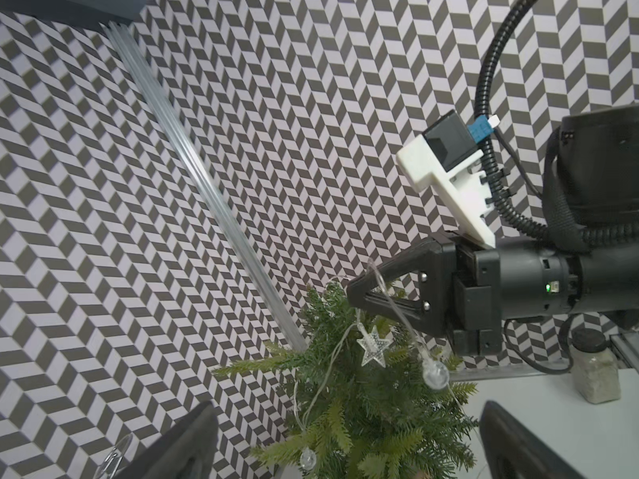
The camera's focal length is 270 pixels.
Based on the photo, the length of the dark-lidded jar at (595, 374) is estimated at 11 cm.
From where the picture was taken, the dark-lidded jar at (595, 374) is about 40 cm away.
